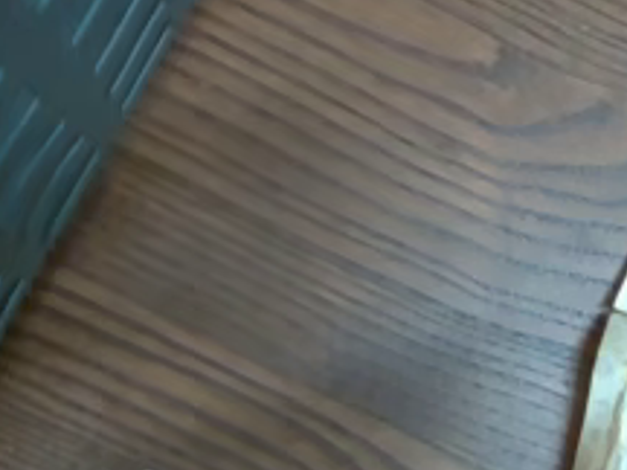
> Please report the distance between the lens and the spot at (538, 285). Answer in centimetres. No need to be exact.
Its depth is about 29 centimetres.
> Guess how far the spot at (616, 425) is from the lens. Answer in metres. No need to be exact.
Roughly 0.26 metres.
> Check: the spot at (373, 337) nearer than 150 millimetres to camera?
Nope
